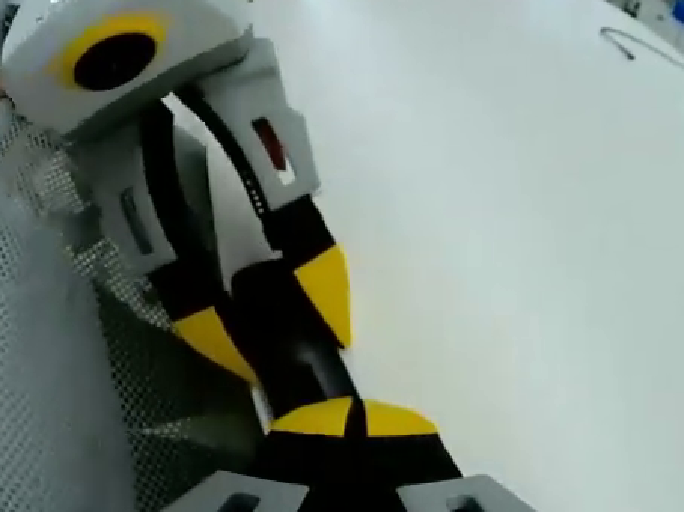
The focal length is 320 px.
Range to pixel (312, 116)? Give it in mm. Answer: Looks like 232 mm.
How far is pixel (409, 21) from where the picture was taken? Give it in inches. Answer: Pixel (409, 21) sits about 12.5 in away.
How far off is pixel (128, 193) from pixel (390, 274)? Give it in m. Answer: Straight line: 0.127 m.
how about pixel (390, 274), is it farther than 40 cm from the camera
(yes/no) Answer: No
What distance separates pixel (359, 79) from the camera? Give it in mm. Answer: Roughly 253 mm.
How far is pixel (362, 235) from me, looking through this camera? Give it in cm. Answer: 17.6 cm, roughly.
